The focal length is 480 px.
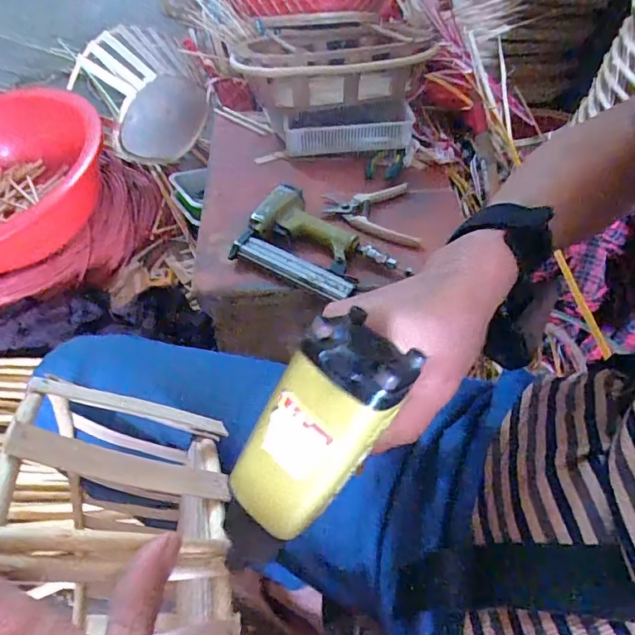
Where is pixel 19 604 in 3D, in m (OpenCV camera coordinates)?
(-0.105, 0.101, 0.175)

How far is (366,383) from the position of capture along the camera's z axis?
0.171m

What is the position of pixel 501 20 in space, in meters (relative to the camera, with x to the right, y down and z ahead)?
(0.420, -0.678, 1.085)

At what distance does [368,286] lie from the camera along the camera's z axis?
27.02 inches

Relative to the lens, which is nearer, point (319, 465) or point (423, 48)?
point (319, 465)

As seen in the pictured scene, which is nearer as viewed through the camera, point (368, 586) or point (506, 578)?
point (506, 578)

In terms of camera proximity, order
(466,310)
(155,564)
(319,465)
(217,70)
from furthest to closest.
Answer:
(217,70)
(466,310)
(155,564)
(319,465)

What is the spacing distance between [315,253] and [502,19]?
2.660ft

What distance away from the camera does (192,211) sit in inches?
41.27

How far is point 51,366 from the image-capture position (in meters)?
0.445

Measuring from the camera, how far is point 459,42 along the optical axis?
1065mm

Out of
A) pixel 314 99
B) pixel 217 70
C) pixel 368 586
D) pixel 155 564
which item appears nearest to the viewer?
pixel 155 564

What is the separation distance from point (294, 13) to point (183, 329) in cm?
72.7

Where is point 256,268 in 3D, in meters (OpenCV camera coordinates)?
(-0.089, -0.072, 0.710)

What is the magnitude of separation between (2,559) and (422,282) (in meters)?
0.223

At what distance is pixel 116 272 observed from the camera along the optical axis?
991 millimetres

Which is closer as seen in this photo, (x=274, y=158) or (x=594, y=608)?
(x=594, y=608)

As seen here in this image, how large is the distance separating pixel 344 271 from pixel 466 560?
449 mm

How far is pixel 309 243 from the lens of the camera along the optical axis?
0.725 meters

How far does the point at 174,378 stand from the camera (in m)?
0.452

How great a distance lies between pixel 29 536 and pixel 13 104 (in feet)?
3.367

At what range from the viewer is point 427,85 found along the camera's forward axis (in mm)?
940

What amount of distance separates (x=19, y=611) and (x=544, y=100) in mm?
1746
